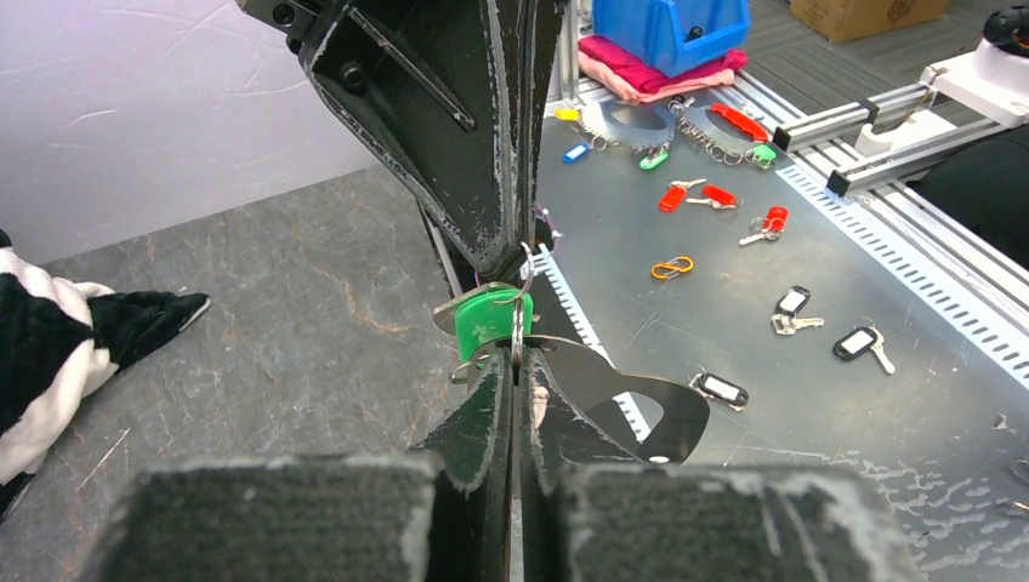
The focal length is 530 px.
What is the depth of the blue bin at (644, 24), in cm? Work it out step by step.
True span ≈ 22.5 cm
Edge pixels: (607, 38), (745, 38)
Apparent span = 745 - 607 = 138 px
Distance from the camera = focal length · true span / apparent span = 530 · 22.5 / 138 = 86.4 cm
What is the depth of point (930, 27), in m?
2.479
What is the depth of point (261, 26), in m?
0.677
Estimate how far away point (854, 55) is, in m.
2.381
